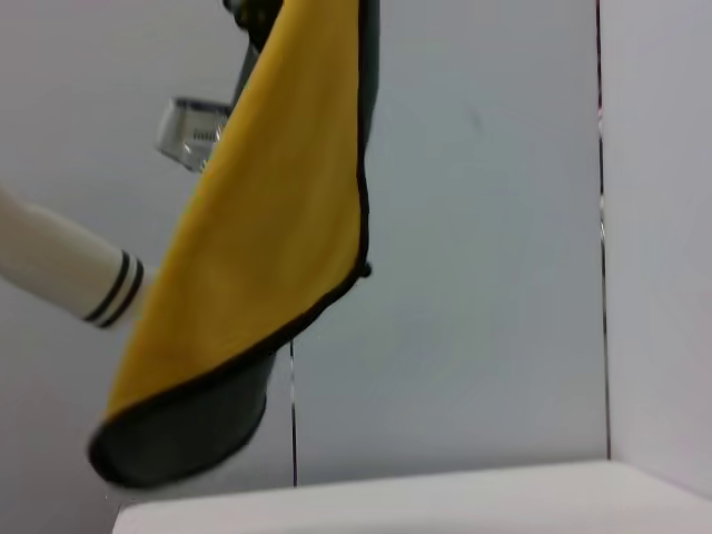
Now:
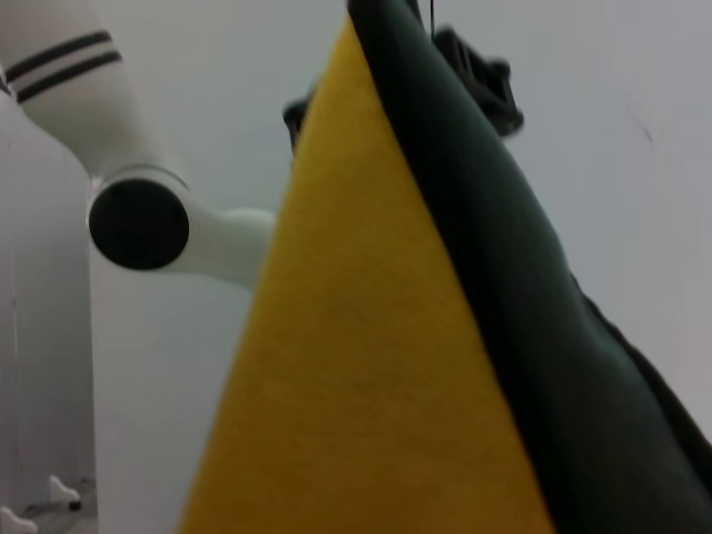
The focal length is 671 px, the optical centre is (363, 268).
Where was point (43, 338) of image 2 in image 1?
out of view
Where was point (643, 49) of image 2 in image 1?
[471, 52]
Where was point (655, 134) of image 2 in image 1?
[482, 129]
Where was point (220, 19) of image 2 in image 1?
out of view
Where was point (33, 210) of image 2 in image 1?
out of view
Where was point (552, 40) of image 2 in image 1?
[392, 38]
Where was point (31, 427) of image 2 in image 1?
out of view
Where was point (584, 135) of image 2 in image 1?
[421, 128]
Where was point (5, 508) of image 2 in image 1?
out of view
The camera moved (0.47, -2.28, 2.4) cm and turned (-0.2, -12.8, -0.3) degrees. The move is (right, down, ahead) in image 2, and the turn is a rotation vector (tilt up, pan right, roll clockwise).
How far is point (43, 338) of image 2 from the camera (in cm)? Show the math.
In image 1: out of view, so can't triangulate
Depth ≈ 243.3 cm
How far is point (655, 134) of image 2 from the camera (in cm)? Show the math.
In image 1: (482, 129)
Lens distortion: small
Without the rotation = (482, 129) rotated by (0.2, 12.8, 0.3) degrees = (647, 118)
Disparity in y = 118 − 134 = -16 px
Pixels from centre = 118 − 268 = -150 px
Depth = (focal length × move down − pixels from centre × move ahead) ÷ disparity = (671 × (-2.28) − (-150) × 2.4) ÷ (-16) = (-1529.88 − (-360)) ÷ (-16) = -1169.88 ÷ (-16) = 73.1 cm
